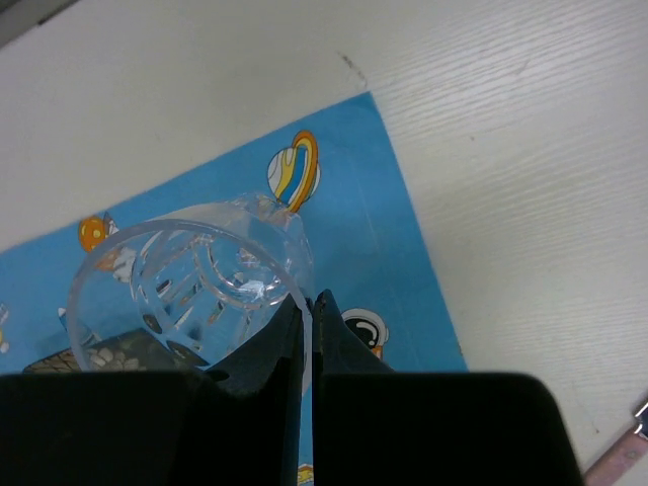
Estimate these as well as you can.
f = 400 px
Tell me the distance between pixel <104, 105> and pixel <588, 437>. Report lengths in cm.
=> 41.4 cm.
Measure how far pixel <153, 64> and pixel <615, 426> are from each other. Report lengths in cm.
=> 39.5 cm.
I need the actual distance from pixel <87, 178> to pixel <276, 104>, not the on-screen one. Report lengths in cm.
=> 17.3 cm.
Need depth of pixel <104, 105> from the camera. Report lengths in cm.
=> 30.1 cm.
